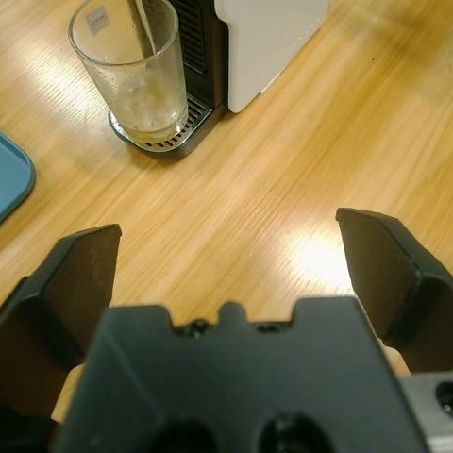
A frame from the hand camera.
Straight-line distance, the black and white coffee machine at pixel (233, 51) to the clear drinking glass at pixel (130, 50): 9.1 centimeters.
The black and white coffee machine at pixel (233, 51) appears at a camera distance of 21.8 centimeters.
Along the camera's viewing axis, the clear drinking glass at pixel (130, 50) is 23.8 centimeters out.
